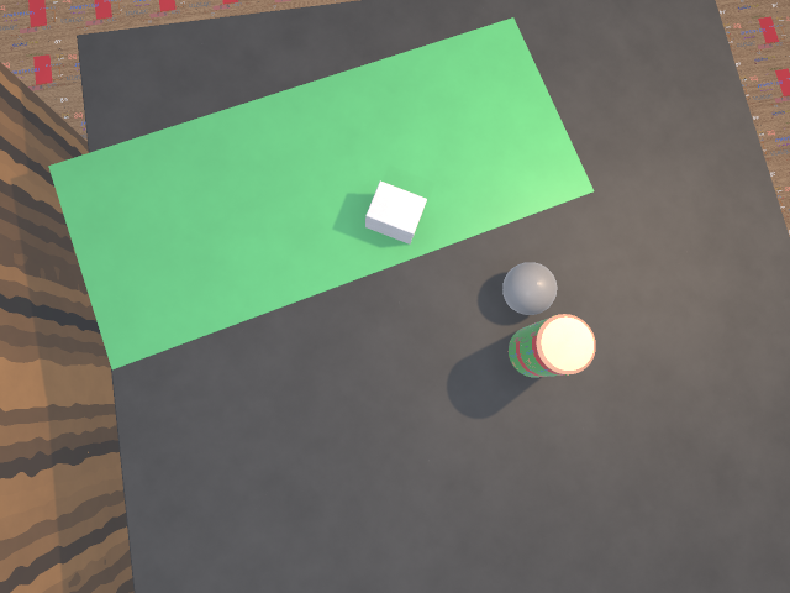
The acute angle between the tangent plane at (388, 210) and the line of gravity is 90°.
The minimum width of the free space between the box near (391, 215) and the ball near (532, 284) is 5 inches.
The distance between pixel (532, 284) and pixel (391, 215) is 8 inches.
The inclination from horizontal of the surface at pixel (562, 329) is 0°.
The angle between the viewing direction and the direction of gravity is 11°.
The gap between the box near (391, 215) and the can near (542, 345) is 7 inches.
